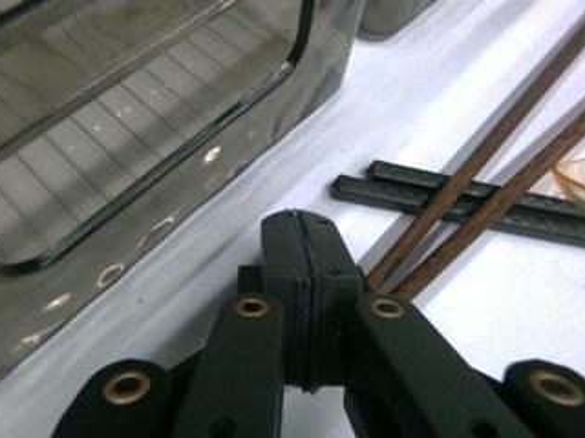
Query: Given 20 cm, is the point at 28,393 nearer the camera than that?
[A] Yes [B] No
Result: A
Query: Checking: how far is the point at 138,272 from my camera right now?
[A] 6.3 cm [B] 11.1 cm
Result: B
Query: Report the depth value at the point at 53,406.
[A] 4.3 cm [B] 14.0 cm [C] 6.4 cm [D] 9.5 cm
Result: D
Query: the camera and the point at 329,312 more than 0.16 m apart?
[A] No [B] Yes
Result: A
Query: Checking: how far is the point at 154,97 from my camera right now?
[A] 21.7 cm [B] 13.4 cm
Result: B
